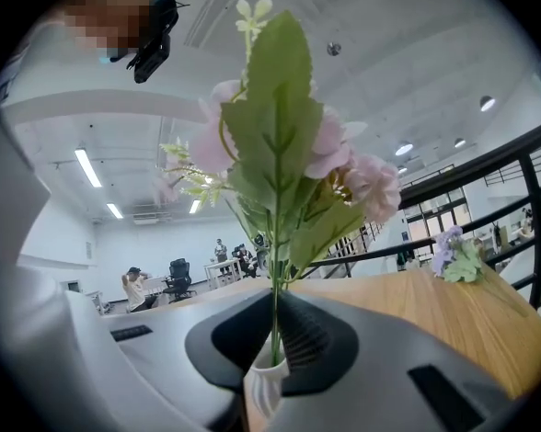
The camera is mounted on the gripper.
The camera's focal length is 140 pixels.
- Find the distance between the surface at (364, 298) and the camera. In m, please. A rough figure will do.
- 0.29 m
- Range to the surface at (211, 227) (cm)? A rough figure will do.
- 559 cm
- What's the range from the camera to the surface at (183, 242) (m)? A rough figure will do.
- 4.90 m
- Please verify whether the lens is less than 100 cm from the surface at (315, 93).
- no
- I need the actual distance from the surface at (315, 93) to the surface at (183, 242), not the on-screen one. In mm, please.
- 6130 mm
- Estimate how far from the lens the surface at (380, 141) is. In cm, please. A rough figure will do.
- 374 cm
